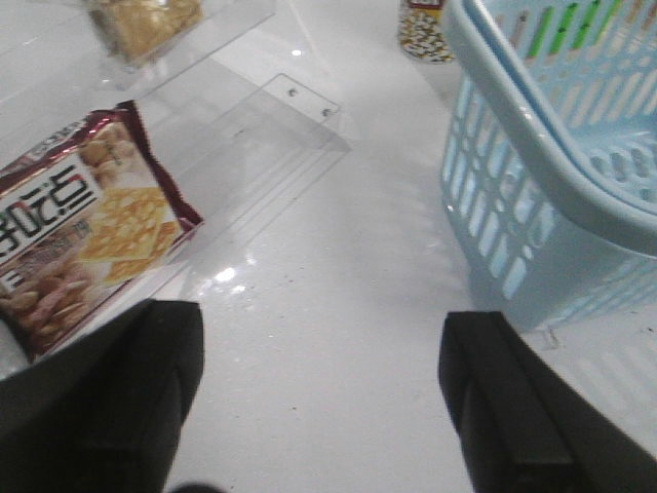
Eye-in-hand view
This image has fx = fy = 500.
### Is the surface at <351, 54> at less than 1100 mm from the camera? Write 1 for yes and 0 for no.
1

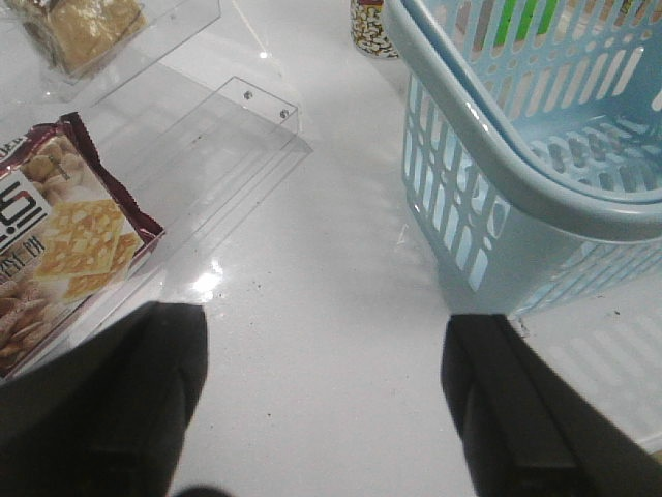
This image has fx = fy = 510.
### Is the surface at <25, 39> at less than 180 mm from the camera? Write 1 for yes and 0 for no.
0

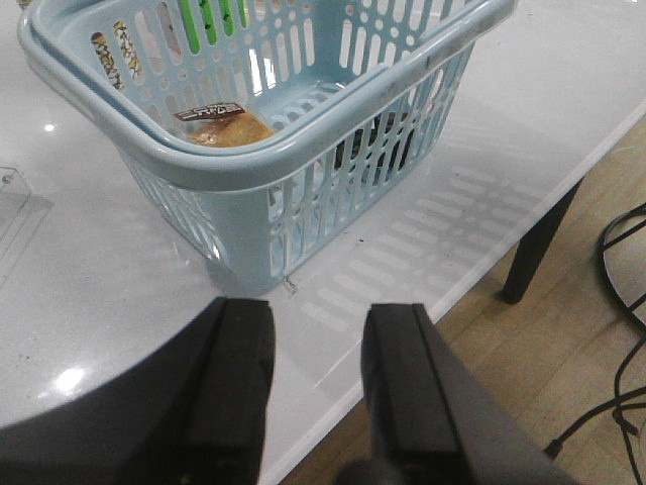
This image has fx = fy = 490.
### Is the surface at <130, 238> at less than 200 mm from the camera? Write 1 for yes and 0 for no.
0

